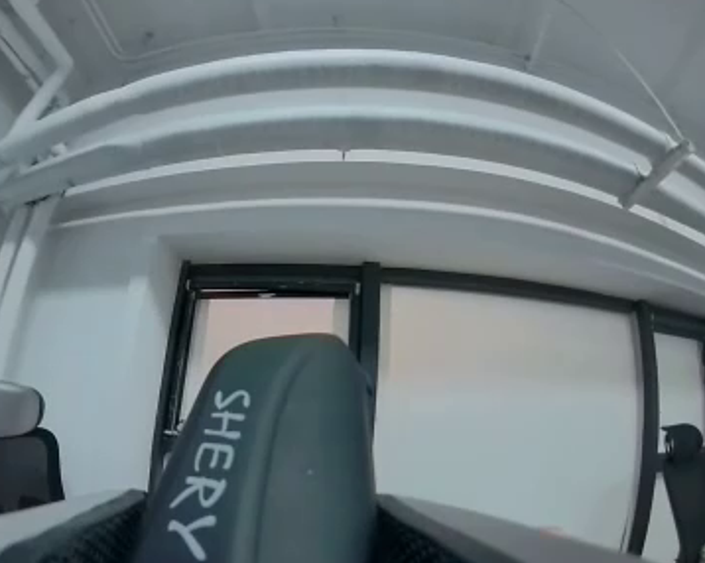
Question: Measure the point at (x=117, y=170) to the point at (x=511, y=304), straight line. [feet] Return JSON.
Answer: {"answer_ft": 6.2}

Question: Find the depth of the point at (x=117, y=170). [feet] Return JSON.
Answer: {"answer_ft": 3.1}

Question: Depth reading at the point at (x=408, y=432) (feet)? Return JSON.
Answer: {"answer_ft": 3.9}

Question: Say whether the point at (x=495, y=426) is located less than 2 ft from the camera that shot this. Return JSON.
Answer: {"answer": false}

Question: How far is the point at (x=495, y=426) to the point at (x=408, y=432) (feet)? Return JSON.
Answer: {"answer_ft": 1.4}

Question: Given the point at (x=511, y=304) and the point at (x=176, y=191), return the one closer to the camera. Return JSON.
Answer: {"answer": "point at (x=176, y=191)"}

